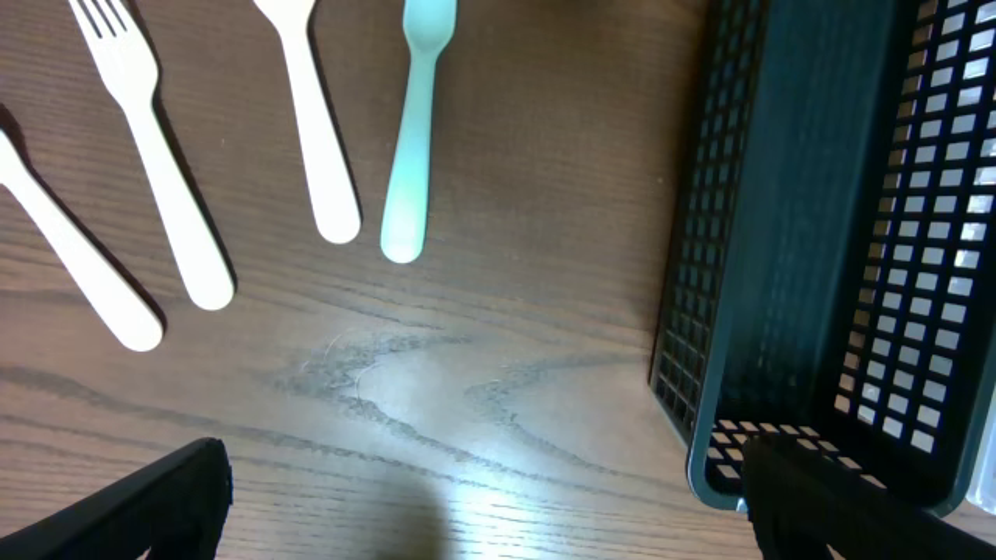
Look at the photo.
Q1. Taking the teal fork at pixel (410, 179) as the starting point, is the white spoon at pixel (122, 310) up or down in the frame?
A1. Down

Q2. If someone slid the black basket at pixel (825, 339) over to the teal fork at pixel (410, 179), would it travel up or down in the frame?
A2. Up

Q3. Is the white spoon at pixel (122, 310) on the right-hand or left-hand side of the teal fork at pixel (410, 179) in this picture?
A3. Left

Q4. Imagine someone sliding the white spoon at pixel (122, 310) over to the black basket at pixel (825, 339). Right or left, in the image?
A4. Right

Q5. Would the gripper fingertips undershoot the white spoon at pixel (122, 310) given a forward move of 25 cm? (yes/no)
A5. No

